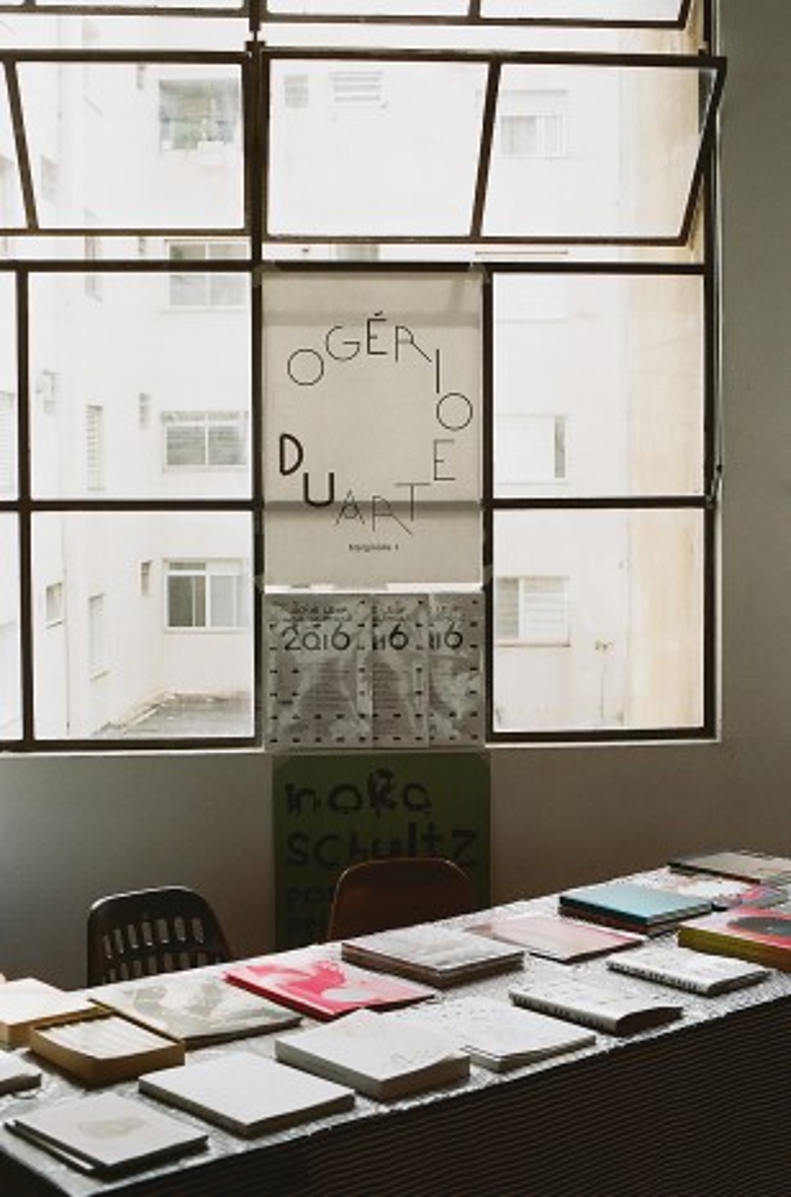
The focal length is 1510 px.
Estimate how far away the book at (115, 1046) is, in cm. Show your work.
Opposite edges: (28, 1040), (185, 1057)
Real size ~ 25.7 cm
Apparent size = sqrt((185 - 28)**2 + (1057 - 1040)**2) = 158 px
Depth = focal length * real size / apparent size = 1510 * 25.7 / 158 = 245.6 cm
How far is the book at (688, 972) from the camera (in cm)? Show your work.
Opposite edges: (614, 955), (753, 985)
Real size ~ 27.5 cm
Apparent size = sqrt((753 - 614)**2 + (985 - 955)**2) = 142 px
Depth = focal length * real size / apparent size = 1510 * 27.5 / 142 = 292.4 cm
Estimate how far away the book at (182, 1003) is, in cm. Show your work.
Opposite edges: (90, 994), (299, 1019)
Real size ~ 38.0 cm
Apparent size = sqrt((299 - 90)**2 + (1019 - 994)**2) = 210 px
Depth = focal length * real size / apparent size = 1510 * 38.0 / 210 = 273.2 cm
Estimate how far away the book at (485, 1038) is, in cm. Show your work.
Opposite edges: (400, 1012), (595, 1045)
Real size ~ 33.4 cm
Apparent size = sqrt((595 - 400)**2 + (1045 - 1012)**2) = 198 px
Depth = focal length * real size / apparent size = 1510 * 33.4 / 198 = 254.7 cm
